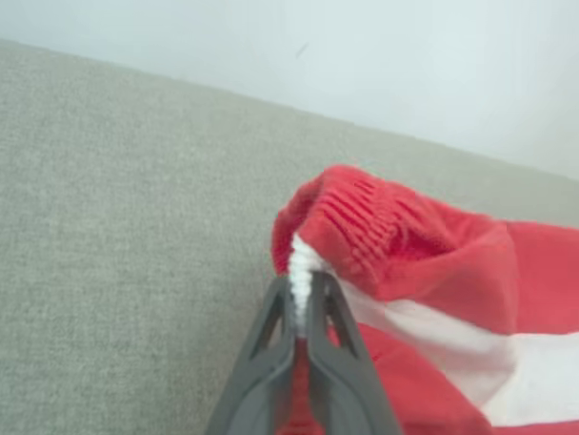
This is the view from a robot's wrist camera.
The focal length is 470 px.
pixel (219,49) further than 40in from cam no
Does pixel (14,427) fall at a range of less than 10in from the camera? yes
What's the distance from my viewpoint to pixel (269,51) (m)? 0.569m
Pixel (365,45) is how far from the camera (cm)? 59.4cm
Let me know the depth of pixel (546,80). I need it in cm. 68.6cm
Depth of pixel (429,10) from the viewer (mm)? 586mm
